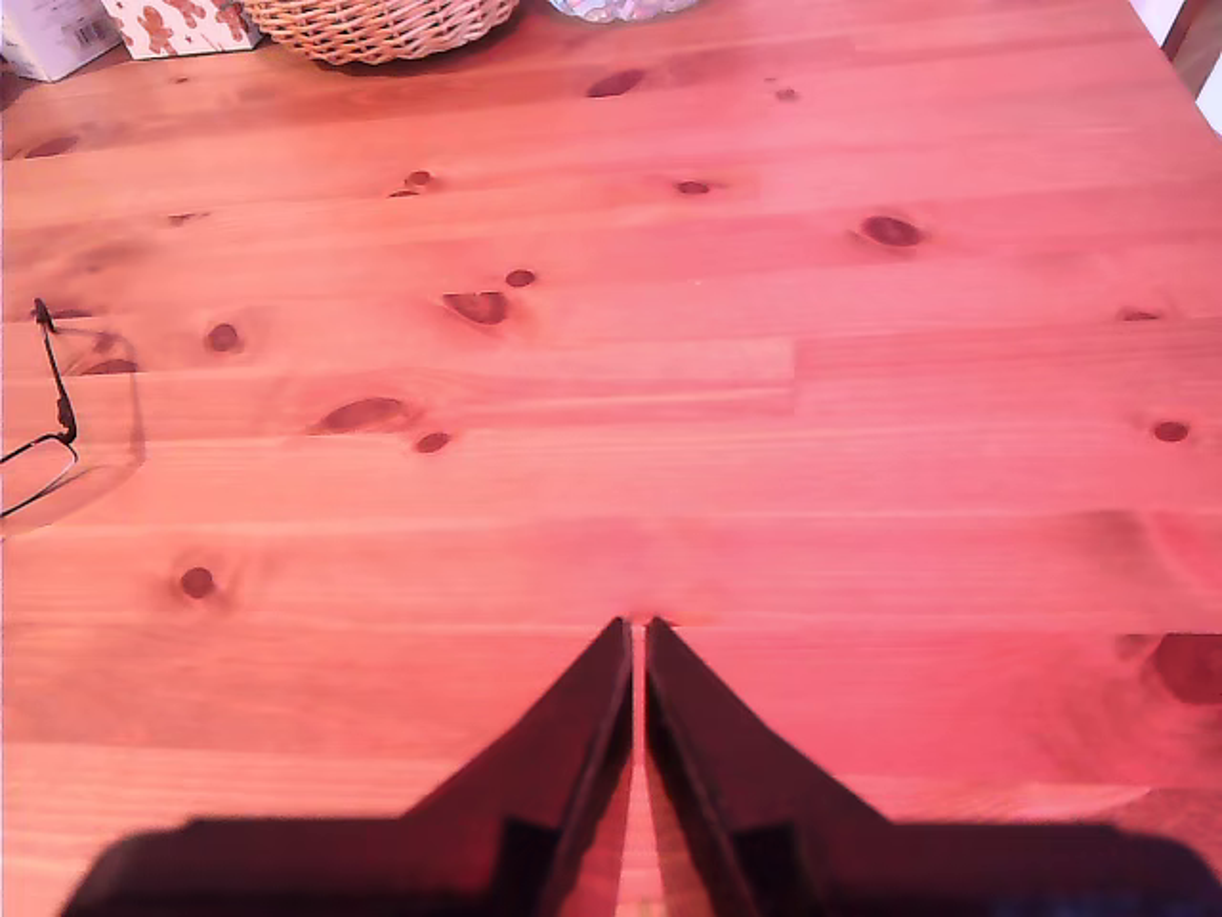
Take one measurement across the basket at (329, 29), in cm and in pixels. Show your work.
Physical span: about 16.0 cm
Edge pixels: (264, 32), (487, 32)
Span in the image = 487 - 264 = 223 px
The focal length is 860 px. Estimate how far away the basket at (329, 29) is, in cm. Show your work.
Depth = focal length * physical span / span in the image = 860 * 16.0 / 223 = 61.7 cm
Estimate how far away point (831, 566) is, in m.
0.29
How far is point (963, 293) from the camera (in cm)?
37.2
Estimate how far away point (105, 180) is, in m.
0.57
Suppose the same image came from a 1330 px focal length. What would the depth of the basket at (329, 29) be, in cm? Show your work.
Depth = focal length * physical span / span in the image = 1330 * 16.0 / 223 = 95.4 cm
